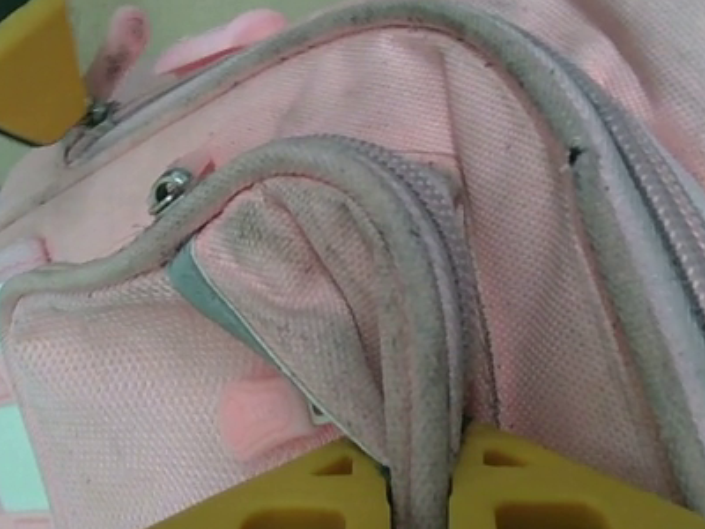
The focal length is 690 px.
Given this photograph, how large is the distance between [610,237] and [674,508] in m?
0.034

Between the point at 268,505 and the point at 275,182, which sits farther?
the point at 275,182

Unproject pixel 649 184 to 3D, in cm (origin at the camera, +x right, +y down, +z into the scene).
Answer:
(3.9, -1.0, 8.7)

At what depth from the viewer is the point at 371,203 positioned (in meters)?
0.090

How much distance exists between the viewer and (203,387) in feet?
0.412

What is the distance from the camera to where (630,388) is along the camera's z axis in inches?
3.39

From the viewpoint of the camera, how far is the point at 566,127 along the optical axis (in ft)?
0.307

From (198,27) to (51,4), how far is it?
0.228 m

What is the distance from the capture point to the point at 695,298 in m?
0.082

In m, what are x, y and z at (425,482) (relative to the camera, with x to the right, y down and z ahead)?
(0.008, 0.023, 0.076)

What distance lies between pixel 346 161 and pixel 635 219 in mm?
39

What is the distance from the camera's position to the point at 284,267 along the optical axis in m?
0.103

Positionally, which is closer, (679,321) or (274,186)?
(679,321)

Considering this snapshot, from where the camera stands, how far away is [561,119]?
0.309 feet

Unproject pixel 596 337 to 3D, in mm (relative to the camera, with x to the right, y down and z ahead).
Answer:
(32, 10, 89)

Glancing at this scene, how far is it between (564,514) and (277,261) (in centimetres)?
5.3

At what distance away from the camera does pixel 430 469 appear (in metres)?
0.076

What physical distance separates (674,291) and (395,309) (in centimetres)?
3.5

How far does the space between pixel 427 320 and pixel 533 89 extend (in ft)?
0.131

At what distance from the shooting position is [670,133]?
0.097 metres
